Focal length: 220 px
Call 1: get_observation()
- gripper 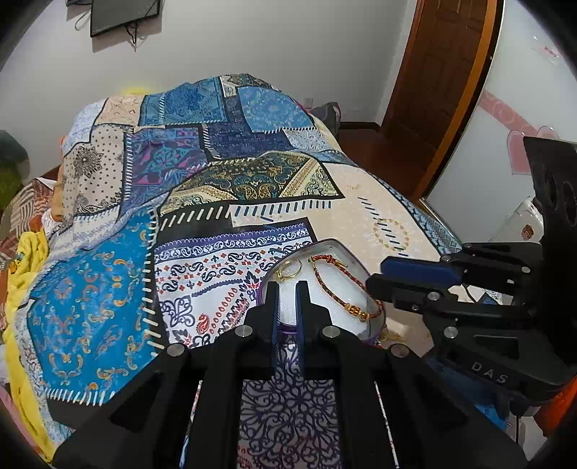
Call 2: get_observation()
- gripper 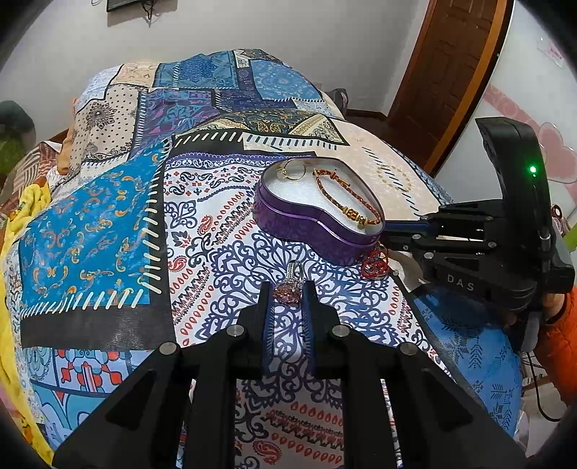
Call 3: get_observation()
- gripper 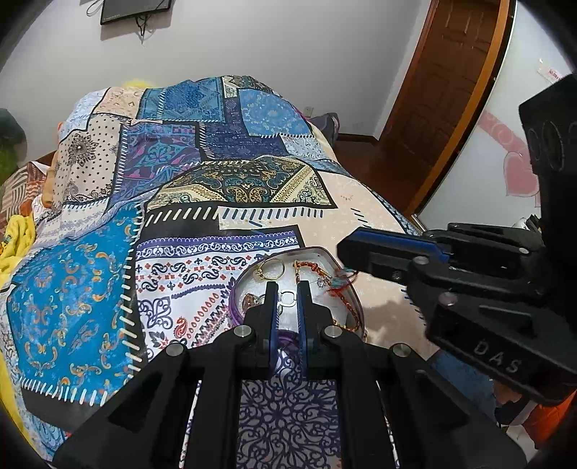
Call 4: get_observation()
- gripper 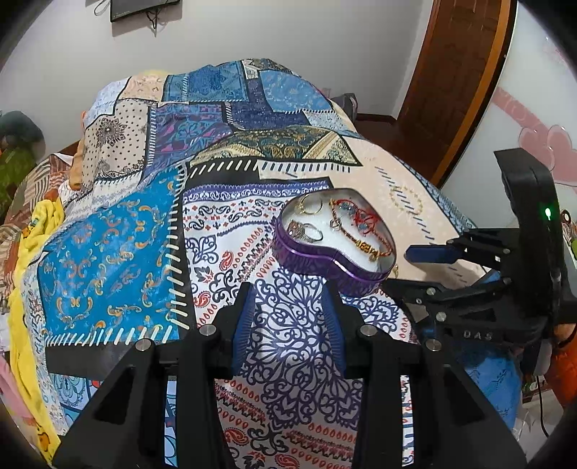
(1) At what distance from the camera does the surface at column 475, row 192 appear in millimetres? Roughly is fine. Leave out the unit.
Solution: 829
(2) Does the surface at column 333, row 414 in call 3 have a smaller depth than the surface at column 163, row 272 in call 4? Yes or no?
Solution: Yes
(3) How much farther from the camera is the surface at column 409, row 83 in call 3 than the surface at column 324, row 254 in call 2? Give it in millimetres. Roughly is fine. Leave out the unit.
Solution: 1266
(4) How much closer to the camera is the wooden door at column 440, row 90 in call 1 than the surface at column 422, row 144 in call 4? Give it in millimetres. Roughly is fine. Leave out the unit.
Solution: 464
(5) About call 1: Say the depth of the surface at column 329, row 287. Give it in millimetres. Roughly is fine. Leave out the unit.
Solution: 180
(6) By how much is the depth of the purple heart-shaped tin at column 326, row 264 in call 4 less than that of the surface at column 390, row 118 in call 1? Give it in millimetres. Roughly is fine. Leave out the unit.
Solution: 1611
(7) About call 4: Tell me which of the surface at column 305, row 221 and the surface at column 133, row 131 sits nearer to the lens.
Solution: surface at column 305, row 221
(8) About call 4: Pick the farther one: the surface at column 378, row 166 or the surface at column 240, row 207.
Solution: surface at column 378, row 166
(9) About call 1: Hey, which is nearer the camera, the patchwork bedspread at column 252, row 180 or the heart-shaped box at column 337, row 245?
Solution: heart-shaped box
